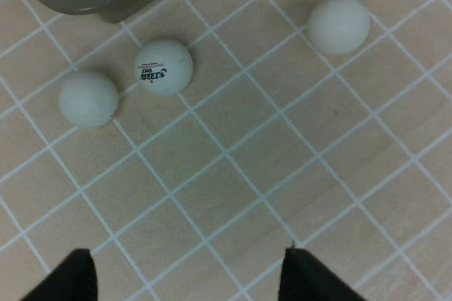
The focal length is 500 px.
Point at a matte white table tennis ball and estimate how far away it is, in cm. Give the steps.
Position in the image: (87, 98)
Endpoints: (58, 99), (118, 99)
Apparent size = 118 - 58 = 60 px
Real size ~ 3.9 cm
Depth = focal length * real size / apparent size = 500 * 3.9 / 60 = 32.5 cm
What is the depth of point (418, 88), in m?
0.342
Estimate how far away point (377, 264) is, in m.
0.319
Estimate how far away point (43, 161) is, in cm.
34.7
